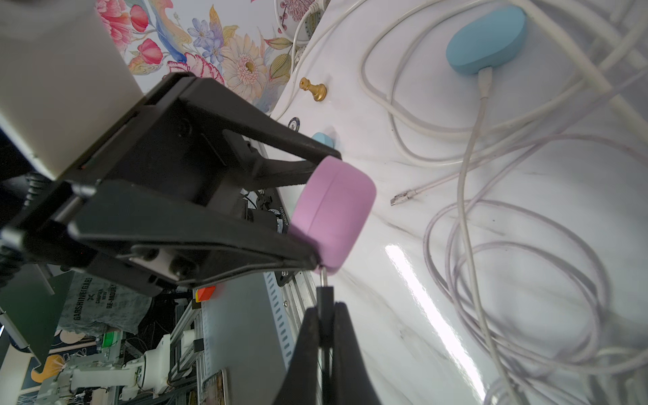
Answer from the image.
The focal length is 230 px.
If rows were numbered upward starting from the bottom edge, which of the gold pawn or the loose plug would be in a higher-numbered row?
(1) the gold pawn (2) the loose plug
1
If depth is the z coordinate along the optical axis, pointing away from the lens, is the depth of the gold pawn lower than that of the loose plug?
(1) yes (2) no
2
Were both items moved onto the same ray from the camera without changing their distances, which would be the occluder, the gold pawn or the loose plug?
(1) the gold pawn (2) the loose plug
2
